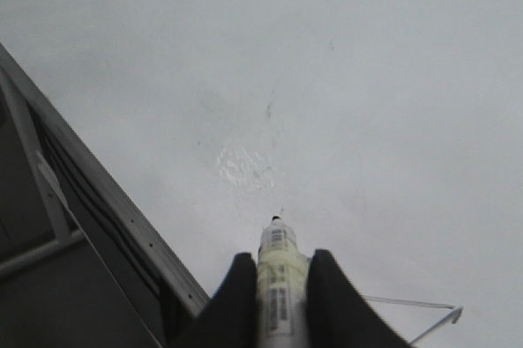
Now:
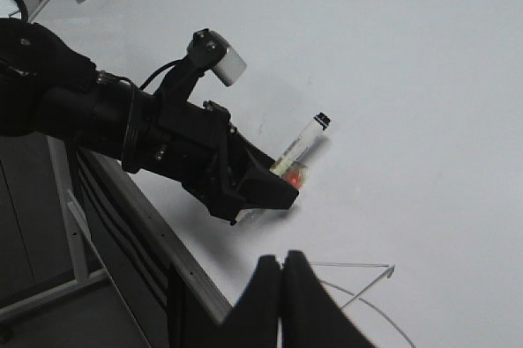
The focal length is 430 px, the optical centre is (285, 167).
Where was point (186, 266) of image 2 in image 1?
[185, 288]
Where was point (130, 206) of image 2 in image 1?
[107, 204]
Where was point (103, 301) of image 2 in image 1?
[89, 260]
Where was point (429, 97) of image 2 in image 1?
[504, 75]
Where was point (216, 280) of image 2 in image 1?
hidden
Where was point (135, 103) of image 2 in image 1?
moved
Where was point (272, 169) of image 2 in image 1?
moved
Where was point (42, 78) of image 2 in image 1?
moved
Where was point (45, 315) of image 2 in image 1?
[28, 278]
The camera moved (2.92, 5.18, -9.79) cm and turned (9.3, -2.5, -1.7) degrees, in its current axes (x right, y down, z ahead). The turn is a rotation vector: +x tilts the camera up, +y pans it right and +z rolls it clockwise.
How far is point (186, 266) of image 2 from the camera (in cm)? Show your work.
In image 1: (185, 288)
Lens distortion: small
Corrected for the turn = (185, 288) rotated by (-9.3, 2.5, 1.7) degrees = (194, 363)
Shift in y = 363 - 266 = 97 px
Pixels from centre = 363 - 167 = 196 px
Depth = (focal length × move down - pixels from centre × move ahead) / shift = (430 × 5.18 - 196 × (-9.79)) / 97 = (2227.4 - (-1918.84)) / 97 = 4146.24 / 97 = 42.7 cm
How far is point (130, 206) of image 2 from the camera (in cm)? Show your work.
In image 1: (107, 204)
Lens distortion: small
Corrected for the turn = (107, 204) rotated by (-9.3, 2.5, 1.7) degrees = (122, 270)
Shift in y = 270 - 206 = 64 px
Pixels from centre = 270 - 167 = 103 px
Depth = (focal length × move down - pixels from centre × move ahead) / shift = (430 × 5.18 - 103 × (-9.79)) / 64 = (2227.4 - (-1008.37)) / 64 = 3235.77 / 64 = 50.6 cm
